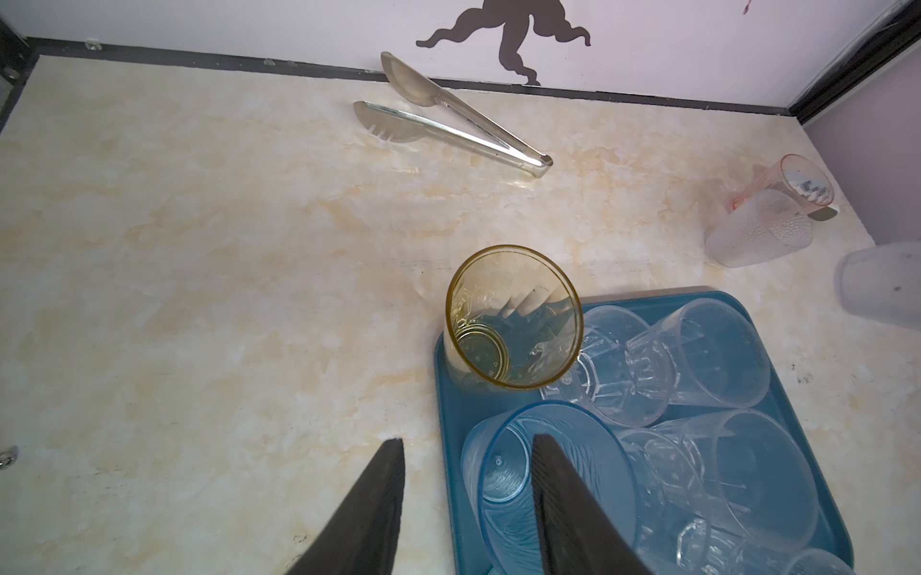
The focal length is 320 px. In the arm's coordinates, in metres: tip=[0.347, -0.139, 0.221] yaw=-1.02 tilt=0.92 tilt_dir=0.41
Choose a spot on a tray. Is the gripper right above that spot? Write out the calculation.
Tray: pixel (465, 408)
Where the gripper would land: (421, 444)
Gap right in the image ≈ 0.038 m
Gap up in the image ≈ 0.028 m
Image right, in the arm's axes = (cos(yaw), sin(yaw)) = (cos(-1.02), sin(-1.02)) = (0.523, -0.852)
Image up, in the arm's axes = (-sin(yaw), cos(yaw)) = (0.852, 0.523)
Move = gap right × image right + gap up × image up = 0.038 × (0.523, -0.852) + 0.028 × (0.852, 0.523) = (0.044, -0.018) m
Goal = tip + move = (0.347, -0.139) + (0.044, -0.018) = (0.391, -0.157) m
Length of the move = √(0.044² + (-0.018)²) = 0.048 m
Lined up (within 0.02 m)? 0.048 ≥ 0.02, so no
